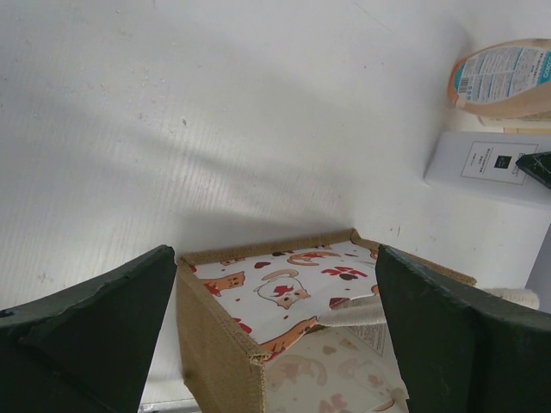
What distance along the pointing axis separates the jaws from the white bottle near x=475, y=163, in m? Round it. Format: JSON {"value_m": 0.23}
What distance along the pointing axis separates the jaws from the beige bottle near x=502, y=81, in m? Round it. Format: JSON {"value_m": 0.28}
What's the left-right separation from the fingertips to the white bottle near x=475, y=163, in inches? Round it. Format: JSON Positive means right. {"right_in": 9}
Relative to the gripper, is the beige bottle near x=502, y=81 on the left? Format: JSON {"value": false}
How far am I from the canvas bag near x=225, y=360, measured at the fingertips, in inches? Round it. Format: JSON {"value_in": 5}
